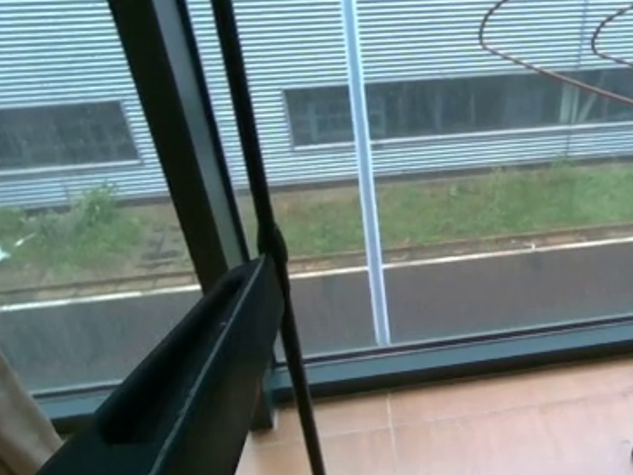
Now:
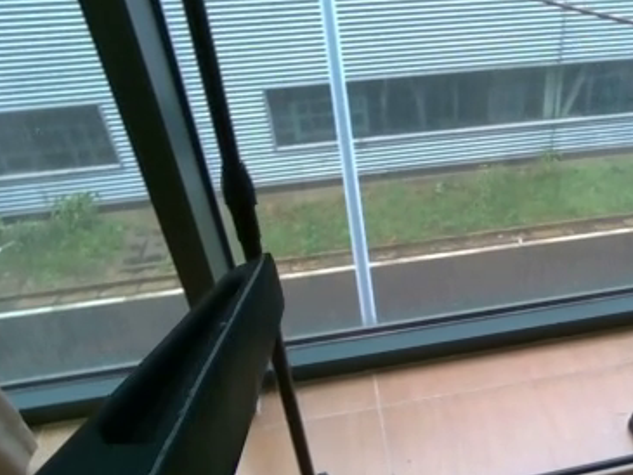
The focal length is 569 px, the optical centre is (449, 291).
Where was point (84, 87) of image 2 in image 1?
[108, 84]
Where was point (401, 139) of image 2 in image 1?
[417, 141]
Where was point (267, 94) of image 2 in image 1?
[286, 94]
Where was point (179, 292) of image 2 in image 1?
[196, 288]
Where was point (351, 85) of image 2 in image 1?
[369, 87]
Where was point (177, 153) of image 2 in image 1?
[197, 154]
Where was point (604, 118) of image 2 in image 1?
[620, 125]
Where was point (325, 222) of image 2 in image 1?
[339, 223]
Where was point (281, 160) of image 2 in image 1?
[298, 159]
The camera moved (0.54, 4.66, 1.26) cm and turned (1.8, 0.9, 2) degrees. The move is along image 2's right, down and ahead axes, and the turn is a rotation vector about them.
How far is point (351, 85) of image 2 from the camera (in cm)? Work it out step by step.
Same point in image 1: (369, 87)
Lens distortion: small
Without the rotation = (369, 87) rotated by (-1.8, -0.9, -2) degrees = (354, 110)
Shift in y = 110 − 85 = 25 px
Pixels from centre = 110 − 291 = -181 px
Depth = (focal length × move down − pixels from centre × move ahead) ÷ shift = (569 × 4.66 − (-181) × 1.26) ÷ 25 = (2651.54 − (-228.06)) ÷ 25 = 2879.6 ÷ 25 = 115.2 cm
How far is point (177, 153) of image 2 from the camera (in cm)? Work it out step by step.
Same point in image 1: (197, 154)
Lens distortion: small
Without the rotation = (197, 154) rotated by (-1.8, -0.9, -2) degrees = (184, 181)
Shift in y = 181 − 153 = 28 px
Pixels from centre = 181 − 291 = -110 px
Depth = (focal length × move down − pixels from centre × move ahead) ÷ shift = (569 × 4.66 − (-110) × 1.26) ÷ 28 = (2651.54 − (-138.6)) ÷ 28 = 2790.14 ÷ 28 = 99.6 cm
